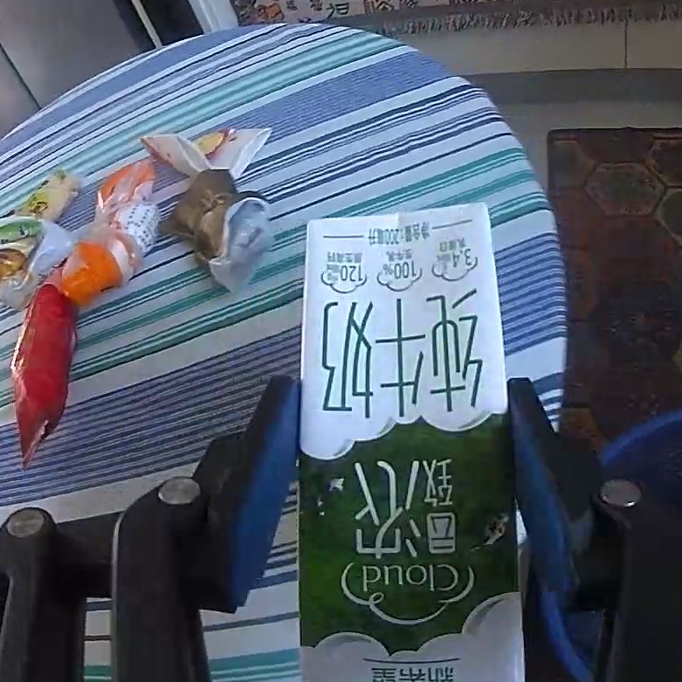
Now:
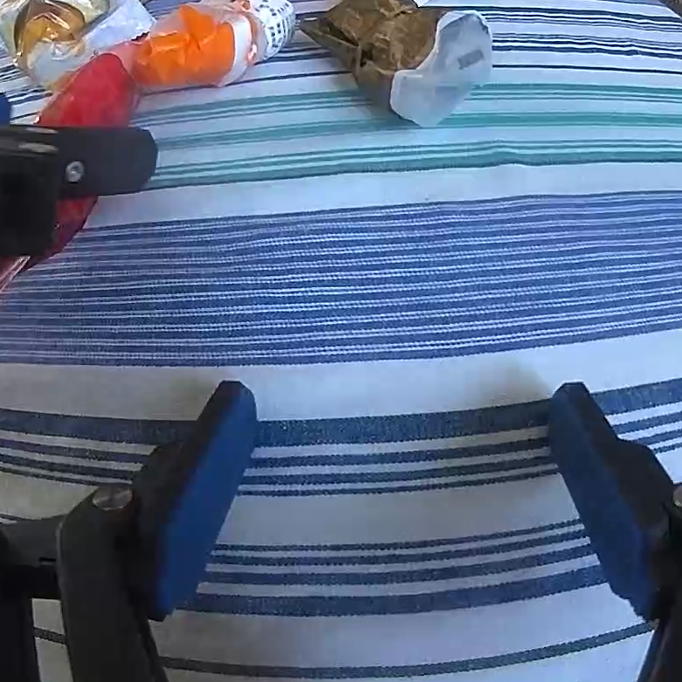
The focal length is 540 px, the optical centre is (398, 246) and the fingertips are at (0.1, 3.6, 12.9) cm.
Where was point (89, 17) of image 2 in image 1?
[27, 253]
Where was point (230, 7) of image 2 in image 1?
[108, 231]
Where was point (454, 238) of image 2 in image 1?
[265, 365]
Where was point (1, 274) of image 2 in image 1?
[29, 445]
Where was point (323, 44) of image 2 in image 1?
[178, 231]
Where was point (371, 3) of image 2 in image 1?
[197, 195]
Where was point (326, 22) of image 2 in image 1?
[174, 216]
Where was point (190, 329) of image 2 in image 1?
[132, 456]
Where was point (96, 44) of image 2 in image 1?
[38, 270]
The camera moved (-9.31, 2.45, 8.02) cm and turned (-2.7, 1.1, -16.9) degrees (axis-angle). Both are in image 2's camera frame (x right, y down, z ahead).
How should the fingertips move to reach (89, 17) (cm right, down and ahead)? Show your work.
Same point in image 1: (27, 253)
Lens distortion: too large to triangulate
Depth ≈ 20.1 cm
Right of the camera ≈ -14.1 cm
Down from the camera ≈ -10.5 cm
From the fingertips = (right, down, depth) - fingertips = (-14.1, -10.5, 20.1) - (0.1, 3.6, 12.9) = (-14.2, -14.1, 7.2) cm
Would the fingertips close on that exact spot? no
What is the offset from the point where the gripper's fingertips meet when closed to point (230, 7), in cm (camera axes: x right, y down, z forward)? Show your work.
Same point in image 1: (108, 231)
Lens distortion: too large to triangulate
Depth ≈ 19.1 cm
Right of the camera ≈ -6.7 cm
Down from the camera ≈ -9.5 cm
From the fingertips = (right, down, depth) - fingertips = (-6.7, -9.5, 19.1) - (0.1, 3.6, 12.9) = (-6.8, -13.1, 6.2) cm
Would the fingertips close on that exact spot? no
